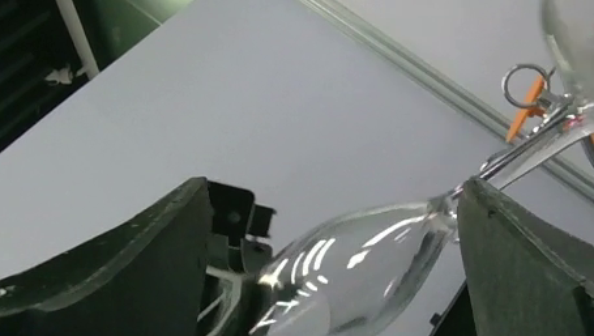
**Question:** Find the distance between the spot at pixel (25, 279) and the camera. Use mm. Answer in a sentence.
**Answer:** Looking through the camera, the spot at pixel (25, 279) is about 89 mm away.

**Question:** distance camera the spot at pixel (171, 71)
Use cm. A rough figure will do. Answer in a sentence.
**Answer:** In camera coordinates, the spot at pixel (171, 71) has a depth of 98 cm.

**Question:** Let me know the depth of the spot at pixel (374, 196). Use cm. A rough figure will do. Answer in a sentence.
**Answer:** From the viewpoint of this photo, the spot at pixel (374, 196) is 92 cm away.

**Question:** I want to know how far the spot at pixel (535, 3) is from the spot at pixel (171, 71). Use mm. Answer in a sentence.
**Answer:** Taking depth into account, the spot at pixel (535, 3) and the spot at pixel (171, 71) are 598 mm apart.

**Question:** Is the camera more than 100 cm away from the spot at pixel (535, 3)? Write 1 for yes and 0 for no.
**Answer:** 0

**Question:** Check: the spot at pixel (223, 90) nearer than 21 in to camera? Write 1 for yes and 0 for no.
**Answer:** 0

